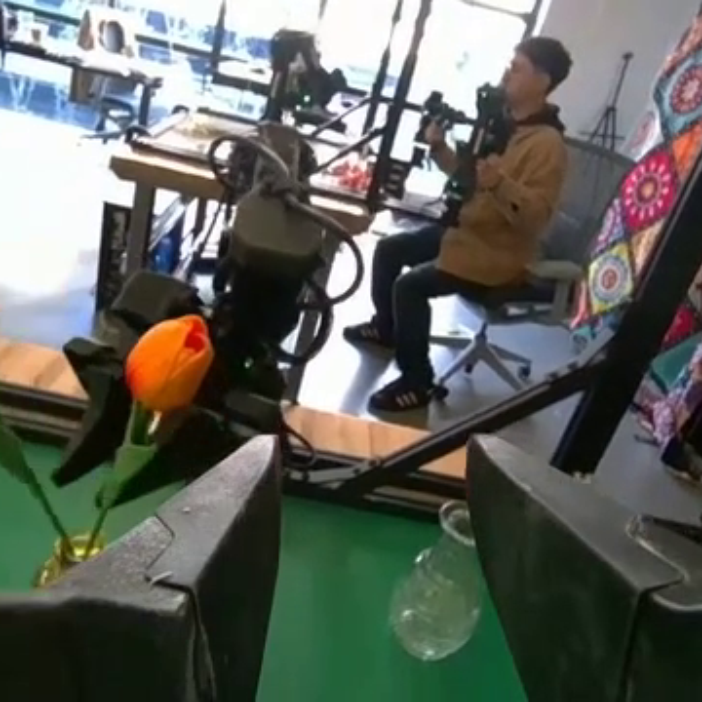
Measured from the fingertips, the flower located at x=174, y=351 is 17.9 cm away.
